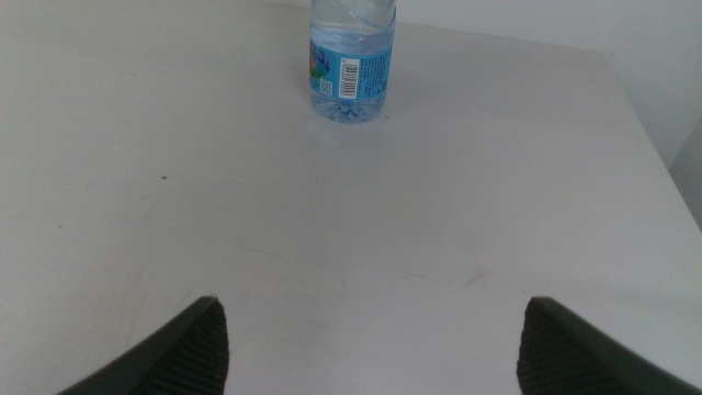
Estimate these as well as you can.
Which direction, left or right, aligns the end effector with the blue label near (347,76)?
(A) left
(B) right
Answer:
(A)
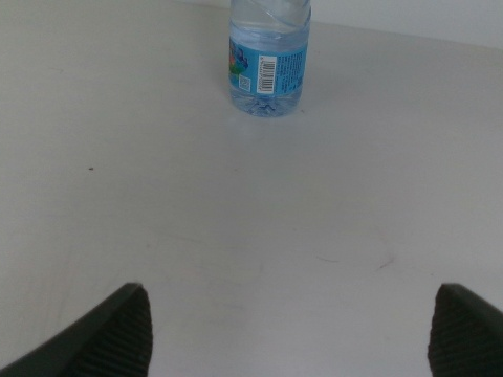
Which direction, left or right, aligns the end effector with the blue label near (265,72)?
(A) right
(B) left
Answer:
(B)
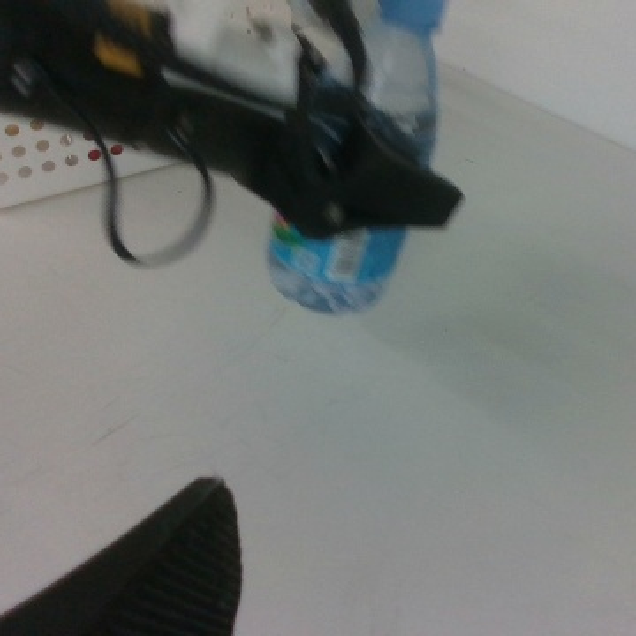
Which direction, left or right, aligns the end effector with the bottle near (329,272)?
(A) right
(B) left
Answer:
(B)
